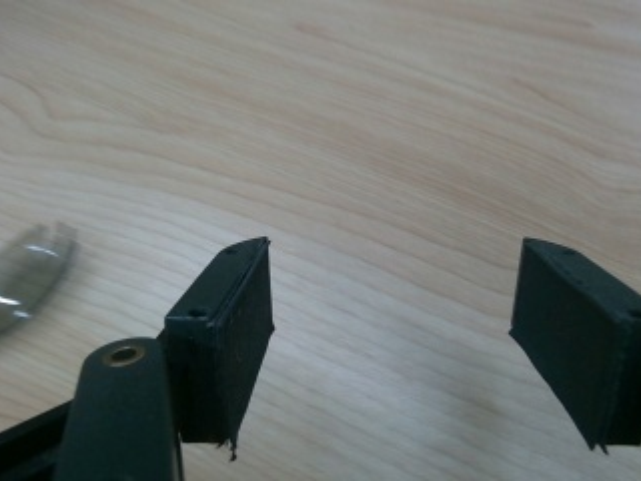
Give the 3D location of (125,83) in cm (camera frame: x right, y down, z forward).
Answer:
(-9.5, -7.7, 22.1)

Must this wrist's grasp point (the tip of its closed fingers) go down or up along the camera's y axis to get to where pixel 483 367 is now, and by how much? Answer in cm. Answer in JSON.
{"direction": "down", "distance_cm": 3.3}

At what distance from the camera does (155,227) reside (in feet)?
0.567

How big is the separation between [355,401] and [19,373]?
10.9cm

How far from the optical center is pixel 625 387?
6.5 cm

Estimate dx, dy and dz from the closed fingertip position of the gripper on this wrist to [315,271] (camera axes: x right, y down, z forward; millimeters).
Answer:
(-19, 5, 44)

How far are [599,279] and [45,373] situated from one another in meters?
0.161

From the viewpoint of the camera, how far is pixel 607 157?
165 mm

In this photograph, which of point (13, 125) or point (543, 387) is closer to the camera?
point (543, 387)

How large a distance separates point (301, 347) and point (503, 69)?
158 mm

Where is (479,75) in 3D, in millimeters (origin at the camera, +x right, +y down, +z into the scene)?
(75, -77, 197)

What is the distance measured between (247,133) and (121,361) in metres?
0.142

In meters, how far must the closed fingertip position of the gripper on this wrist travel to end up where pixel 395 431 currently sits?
0.051

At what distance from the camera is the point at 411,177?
0.171 m

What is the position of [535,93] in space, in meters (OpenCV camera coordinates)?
(0.097, -0.066, 0.187)

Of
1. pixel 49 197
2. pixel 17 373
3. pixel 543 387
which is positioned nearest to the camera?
pixel 543 387

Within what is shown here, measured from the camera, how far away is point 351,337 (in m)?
0.141

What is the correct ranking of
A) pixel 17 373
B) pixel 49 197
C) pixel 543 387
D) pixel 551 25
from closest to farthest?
pixel 543 387 → pixel 17 373 → pixel 49 197 → pixel 551 25

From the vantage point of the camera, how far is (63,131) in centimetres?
20.7

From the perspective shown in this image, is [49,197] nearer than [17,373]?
No

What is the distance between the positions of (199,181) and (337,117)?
6.5 cm

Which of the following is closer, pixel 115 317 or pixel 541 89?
pixel 115 317

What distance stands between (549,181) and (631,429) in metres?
0.116

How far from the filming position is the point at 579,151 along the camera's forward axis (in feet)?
0.551

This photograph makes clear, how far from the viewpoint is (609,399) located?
0.218 ft

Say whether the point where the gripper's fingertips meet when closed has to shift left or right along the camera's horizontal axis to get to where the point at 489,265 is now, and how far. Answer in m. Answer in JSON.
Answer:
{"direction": "right", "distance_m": 0.041}

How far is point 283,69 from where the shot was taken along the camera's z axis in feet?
0.702
